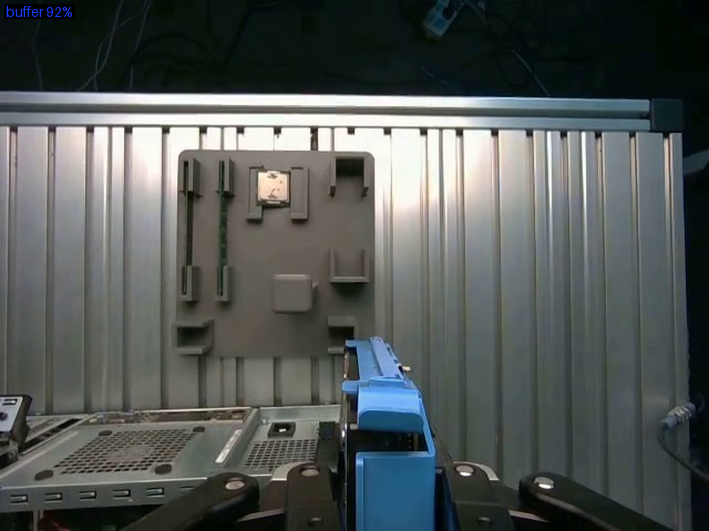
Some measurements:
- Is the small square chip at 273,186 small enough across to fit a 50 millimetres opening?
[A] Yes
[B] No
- A
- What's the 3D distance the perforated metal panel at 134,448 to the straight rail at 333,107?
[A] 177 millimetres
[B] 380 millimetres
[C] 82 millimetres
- B
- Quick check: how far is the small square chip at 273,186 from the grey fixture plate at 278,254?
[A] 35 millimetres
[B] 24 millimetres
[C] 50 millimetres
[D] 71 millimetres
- D
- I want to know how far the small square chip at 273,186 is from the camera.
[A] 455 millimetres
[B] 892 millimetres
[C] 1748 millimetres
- A
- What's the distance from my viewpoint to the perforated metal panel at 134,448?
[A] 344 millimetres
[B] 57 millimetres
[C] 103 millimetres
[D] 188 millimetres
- A
